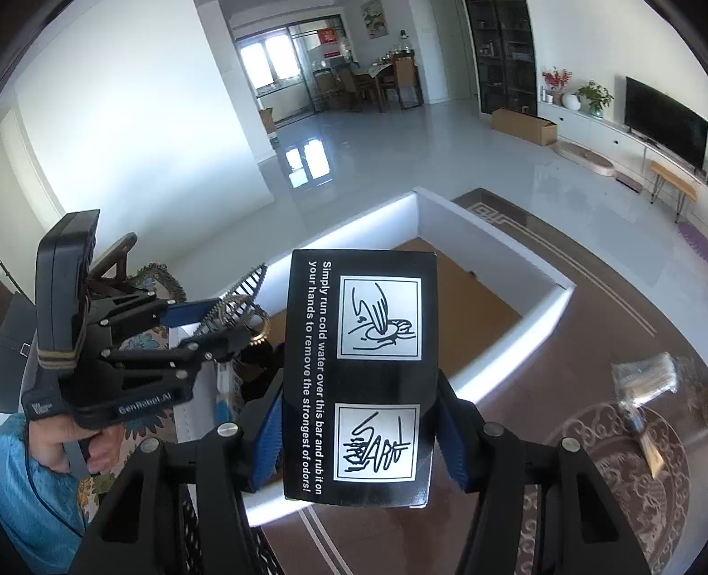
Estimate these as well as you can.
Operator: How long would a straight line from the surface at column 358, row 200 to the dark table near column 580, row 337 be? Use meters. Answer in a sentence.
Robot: The distance separating the surface at column 358, row 200 and the dark table near column 580, row 337 is roughly 1.626 metres.
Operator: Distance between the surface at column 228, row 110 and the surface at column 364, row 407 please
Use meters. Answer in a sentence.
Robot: The vector from the surface at column 228, row 110 to the surface at column 364, row 407 has a length of 2.130 metres.
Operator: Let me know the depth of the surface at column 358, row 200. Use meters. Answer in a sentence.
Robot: The camera depth at the surface at column 358, row 200 is 1.763 metres.
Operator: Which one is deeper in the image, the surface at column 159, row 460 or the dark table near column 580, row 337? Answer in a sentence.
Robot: Of the dark table near column 580, row 337 and the surface at column 159, row 460, the more distant from the viewpoint is the dark table near column 580, row 337.
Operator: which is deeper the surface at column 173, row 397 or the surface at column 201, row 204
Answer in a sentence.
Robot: Seen from the camera, of the surface at column 173, row 397 and the surface at column 201, row 204 the further one is the surface at column 201, row 204.
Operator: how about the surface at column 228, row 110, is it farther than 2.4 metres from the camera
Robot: no
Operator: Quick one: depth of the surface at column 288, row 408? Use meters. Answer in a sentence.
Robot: The camera depth at the surface at column 288, row 408 is 0.086 metres.
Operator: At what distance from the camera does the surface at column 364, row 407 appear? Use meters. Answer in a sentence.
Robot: The distance between the camera and the surface at column 364, row 407 comes out to 0.084 metres.
